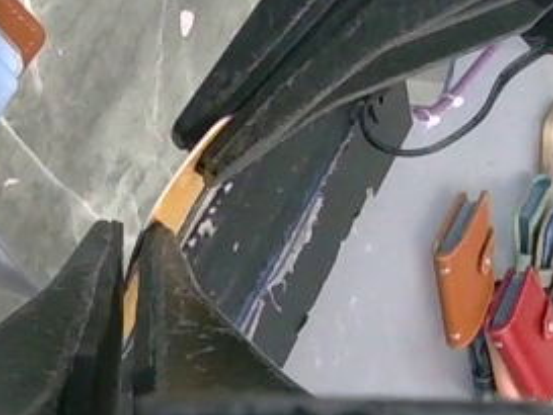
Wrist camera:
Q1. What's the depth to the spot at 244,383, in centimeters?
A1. Close to 8.1cm.

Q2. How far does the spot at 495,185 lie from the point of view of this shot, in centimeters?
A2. Roughly 72.3cm from the viewpoint.

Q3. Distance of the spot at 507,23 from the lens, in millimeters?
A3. It's about 162mm away.

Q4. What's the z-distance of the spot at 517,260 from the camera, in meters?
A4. About 0.807m.

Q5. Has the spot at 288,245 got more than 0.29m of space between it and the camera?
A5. Yes.

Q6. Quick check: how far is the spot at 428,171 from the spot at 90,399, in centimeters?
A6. Just about 51.2cm.

